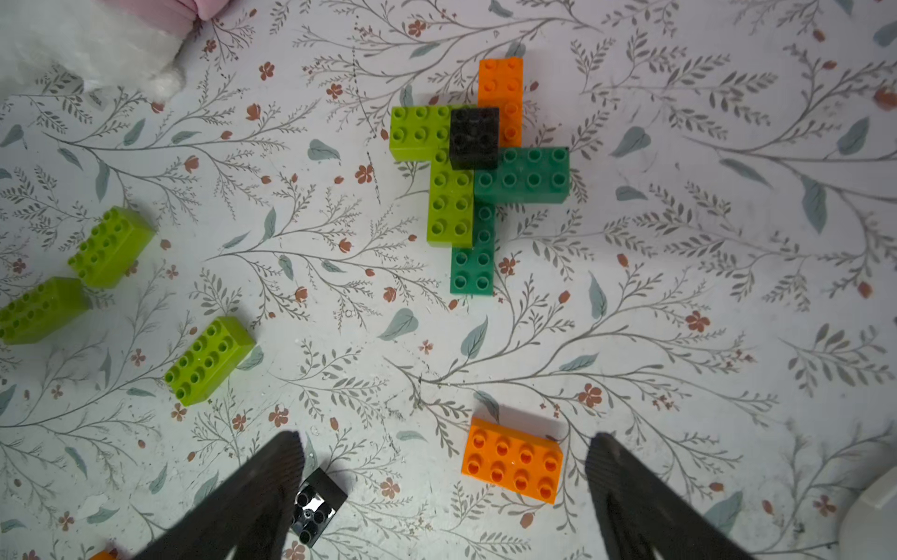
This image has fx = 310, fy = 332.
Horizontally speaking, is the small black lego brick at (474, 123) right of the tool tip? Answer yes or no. Yes
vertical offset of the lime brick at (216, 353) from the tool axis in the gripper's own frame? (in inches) 3.1 down
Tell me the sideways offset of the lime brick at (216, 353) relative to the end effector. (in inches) 7.4 left
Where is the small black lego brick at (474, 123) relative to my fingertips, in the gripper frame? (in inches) 0.7 right, 3.1 up and 6.5 forward
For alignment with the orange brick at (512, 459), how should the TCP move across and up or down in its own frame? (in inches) 1.8 right and 4.6 down
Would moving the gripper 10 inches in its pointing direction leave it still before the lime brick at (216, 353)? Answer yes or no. No
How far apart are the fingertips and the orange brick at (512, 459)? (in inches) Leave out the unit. 5.8
